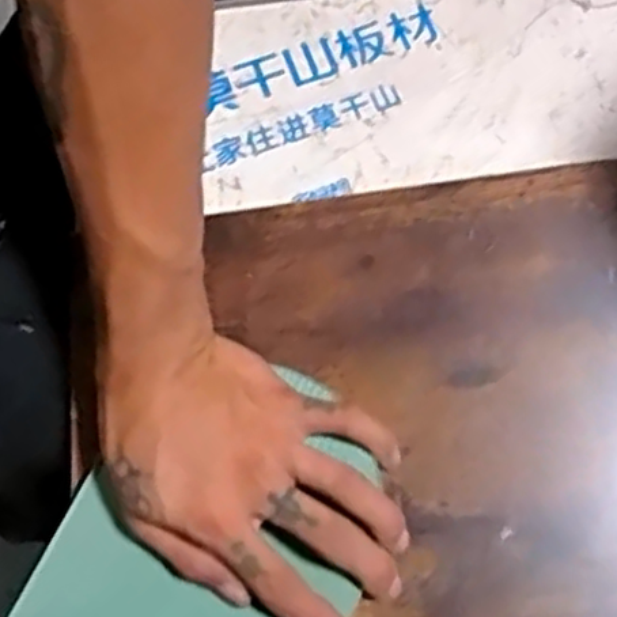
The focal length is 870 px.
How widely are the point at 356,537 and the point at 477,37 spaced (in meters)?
0.30

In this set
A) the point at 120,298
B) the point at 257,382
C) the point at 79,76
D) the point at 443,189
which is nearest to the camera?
the point at 79,76

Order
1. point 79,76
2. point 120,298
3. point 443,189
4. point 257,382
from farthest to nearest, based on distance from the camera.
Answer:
1. point 443,189
2. point 257,382
3. point 120,298
4. point 79,76

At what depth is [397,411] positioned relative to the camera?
1.531 feet

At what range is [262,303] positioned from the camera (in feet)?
1.61

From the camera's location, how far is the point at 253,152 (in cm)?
51.6

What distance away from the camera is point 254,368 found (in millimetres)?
447

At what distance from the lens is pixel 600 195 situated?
48.5 cm

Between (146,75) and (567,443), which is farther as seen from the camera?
(567,443)

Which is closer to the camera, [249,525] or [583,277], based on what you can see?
[249,525]

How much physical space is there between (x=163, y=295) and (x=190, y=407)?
0.06 metres

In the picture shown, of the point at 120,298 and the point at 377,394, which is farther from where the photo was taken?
the point at 377,394

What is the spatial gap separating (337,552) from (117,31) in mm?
252

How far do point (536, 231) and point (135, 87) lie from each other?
0.24m

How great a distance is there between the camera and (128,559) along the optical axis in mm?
455

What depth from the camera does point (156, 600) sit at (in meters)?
0.45

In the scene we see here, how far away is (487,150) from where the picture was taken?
0.50 m

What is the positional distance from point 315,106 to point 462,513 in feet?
0.81

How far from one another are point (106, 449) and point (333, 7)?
0.29 metres

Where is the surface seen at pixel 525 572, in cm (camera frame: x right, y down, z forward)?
(10.8, 12.8, 44.1)

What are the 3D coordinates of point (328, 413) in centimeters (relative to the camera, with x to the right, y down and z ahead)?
(1.1, 5.0, 44.0)

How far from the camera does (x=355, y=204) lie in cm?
49.8

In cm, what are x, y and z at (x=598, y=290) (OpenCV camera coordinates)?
(16.2, -1.0, 47.3)
